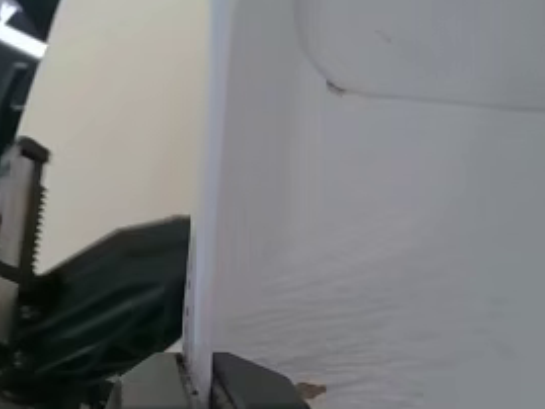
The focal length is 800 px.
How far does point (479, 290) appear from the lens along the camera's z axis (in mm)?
121

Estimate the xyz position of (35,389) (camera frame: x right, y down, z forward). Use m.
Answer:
(-0.061, 0.047, 0.196)

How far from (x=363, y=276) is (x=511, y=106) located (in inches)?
1.39

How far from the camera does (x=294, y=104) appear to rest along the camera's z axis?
118 millimetres

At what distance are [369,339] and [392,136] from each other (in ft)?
0.097

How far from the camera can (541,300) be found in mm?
124

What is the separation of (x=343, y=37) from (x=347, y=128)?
1.4 centimetres

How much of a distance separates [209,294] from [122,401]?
2.1 centimetres

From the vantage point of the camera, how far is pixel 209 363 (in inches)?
3.45

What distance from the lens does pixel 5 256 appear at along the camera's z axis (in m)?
0.199

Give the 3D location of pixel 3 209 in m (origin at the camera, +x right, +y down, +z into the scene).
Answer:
(-0.073, 0.001, 0.212)

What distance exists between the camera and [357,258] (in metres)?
0.115

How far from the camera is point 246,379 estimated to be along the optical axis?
0.083 m

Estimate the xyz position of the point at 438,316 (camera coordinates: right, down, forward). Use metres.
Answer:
(0.023, 0.016, 0.118)

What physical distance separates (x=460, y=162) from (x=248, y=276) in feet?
0.122

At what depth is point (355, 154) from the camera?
0.119 meters

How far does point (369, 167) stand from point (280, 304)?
0.025m

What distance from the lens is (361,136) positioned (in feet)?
0.394
